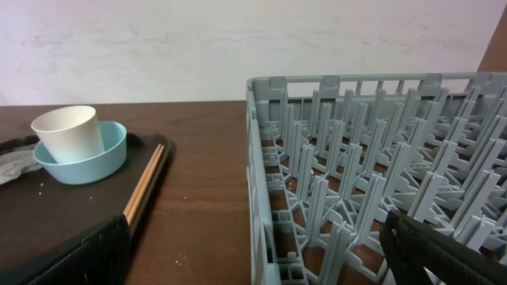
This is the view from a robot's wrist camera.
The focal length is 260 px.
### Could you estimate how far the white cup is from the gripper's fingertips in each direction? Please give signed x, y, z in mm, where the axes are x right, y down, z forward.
[-229, -45, 226]

